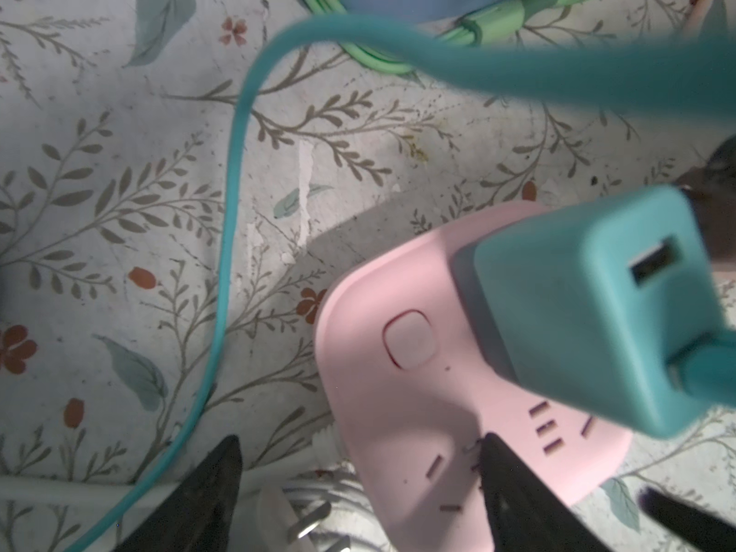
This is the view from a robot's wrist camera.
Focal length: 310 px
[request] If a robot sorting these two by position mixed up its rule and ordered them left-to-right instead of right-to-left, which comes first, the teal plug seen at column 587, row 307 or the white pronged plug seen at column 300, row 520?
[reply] The white pronged plug.
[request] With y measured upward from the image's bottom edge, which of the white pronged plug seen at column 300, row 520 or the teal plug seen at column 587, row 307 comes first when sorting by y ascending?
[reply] The white pronged plug.
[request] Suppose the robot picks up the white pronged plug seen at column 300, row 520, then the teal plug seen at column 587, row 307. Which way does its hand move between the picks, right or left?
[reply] Right.
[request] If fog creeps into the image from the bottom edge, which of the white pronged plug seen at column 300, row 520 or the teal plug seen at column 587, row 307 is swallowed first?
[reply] The white pronged plug.
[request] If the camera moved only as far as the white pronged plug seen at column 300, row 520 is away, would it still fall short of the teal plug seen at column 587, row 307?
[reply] No.
